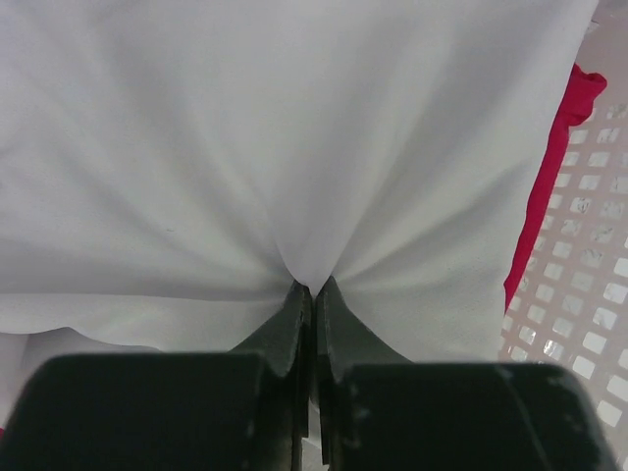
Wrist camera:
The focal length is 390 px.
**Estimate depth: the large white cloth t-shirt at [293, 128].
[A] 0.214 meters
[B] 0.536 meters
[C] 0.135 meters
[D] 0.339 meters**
[C] 0.135 meters

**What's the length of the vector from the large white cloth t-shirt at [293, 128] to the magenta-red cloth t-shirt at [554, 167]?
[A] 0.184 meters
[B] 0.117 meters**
[B] 0.117 meters

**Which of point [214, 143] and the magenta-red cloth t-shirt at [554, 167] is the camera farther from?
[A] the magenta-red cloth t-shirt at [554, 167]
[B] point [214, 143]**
[A] the magenta-red cloth t-shirt at [554, 167]

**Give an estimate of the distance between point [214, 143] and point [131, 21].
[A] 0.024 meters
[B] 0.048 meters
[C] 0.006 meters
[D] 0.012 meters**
[B] 0.048 meters

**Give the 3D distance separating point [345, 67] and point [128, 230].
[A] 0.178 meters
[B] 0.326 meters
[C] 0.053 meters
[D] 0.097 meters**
[D] 0.097 meters

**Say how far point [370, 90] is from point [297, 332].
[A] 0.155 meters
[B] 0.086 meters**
[B] 0.086 meters

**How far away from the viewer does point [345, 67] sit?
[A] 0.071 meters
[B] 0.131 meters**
[B] 0.131 meters

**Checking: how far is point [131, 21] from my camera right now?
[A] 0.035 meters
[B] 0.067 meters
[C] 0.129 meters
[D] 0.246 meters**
[C] 0.129 meters

